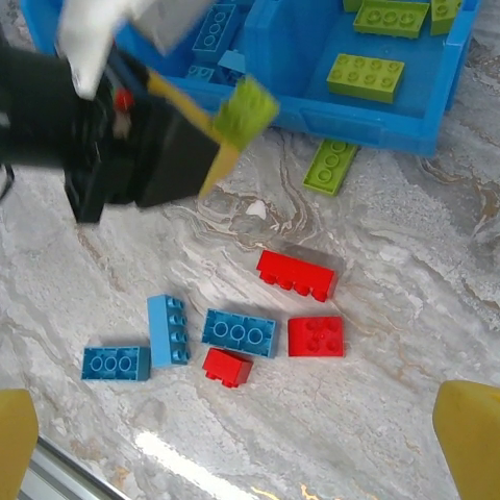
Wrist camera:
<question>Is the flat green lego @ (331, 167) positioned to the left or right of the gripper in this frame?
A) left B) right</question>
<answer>B) right</answer>
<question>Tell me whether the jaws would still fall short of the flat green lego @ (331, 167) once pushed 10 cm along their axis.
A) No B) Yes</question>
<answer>B) Yes</answer>
